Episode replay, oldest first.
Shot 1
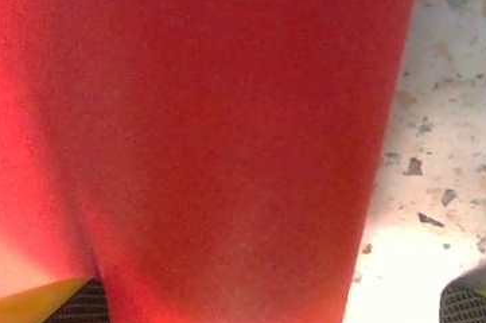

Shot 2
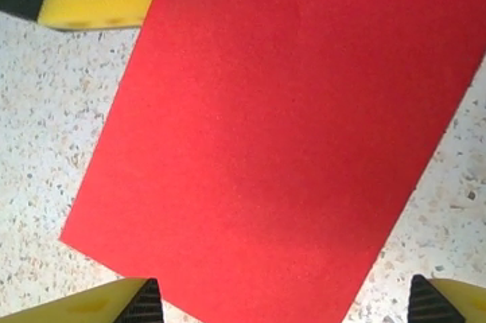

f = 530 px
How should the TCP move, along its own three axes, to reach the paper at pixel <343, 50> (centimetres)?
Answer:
Right by 1.9cm, up by 1.4cm and forward by 9.3cm
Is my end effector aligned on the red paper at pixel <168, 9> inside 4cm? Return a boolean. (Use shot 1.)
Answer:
False
